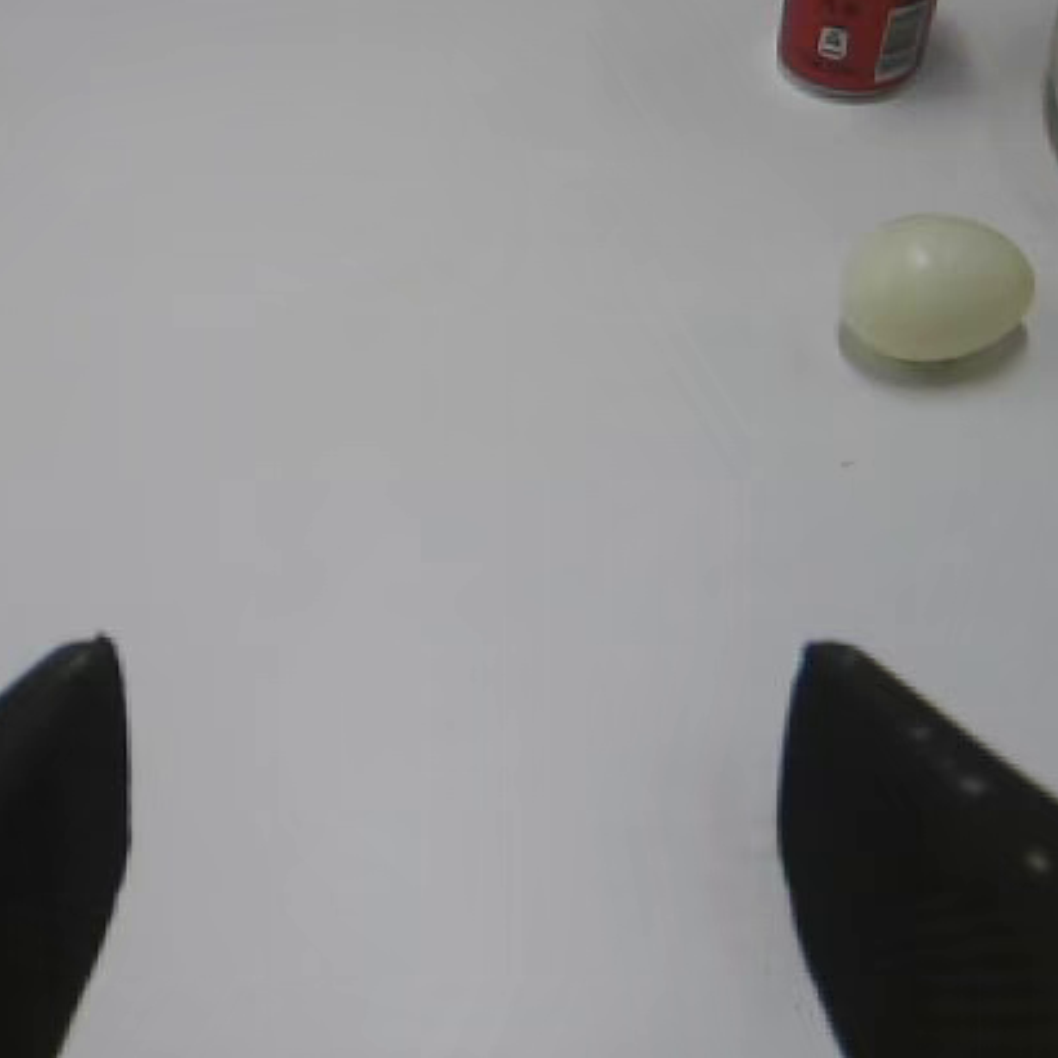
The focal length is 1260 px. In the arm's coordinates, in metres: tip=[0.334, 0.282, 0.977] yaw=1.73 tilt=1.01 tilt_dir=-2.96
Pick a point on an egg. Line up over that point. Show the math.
Egg: pixel (940, 285)
Going straight down, the gripper lands: below the picture
Error right in the picture: about 0.145 m
Error up in the picture: about 0.217 m
Picture right, in the arm's axes = (cos(yaw), sin(yaw)) = (cos(1.73), sin(1.73)) = (-0.159, 0.987)
Picture up, in the arm's axes = (-sin(yaw), cos(yaw)) = (-0.987, -0.159)
Move = error right * picture right + error up * picture up = 0.145 * (-0.159, 0.987) + 0.217 * (-0.987, -0.159) = (-0.237, 0.109) m
New position = tip + move = (0.334, 0.282) + (-0.237, 0.109) = (0.097, 0.391) m
Length of the move = sqrt((-0.237)^2 + 0.109^2) = 0.261 m
Lined up to begin with (within 0.02 m)? 0.261 >= 0.02, so no
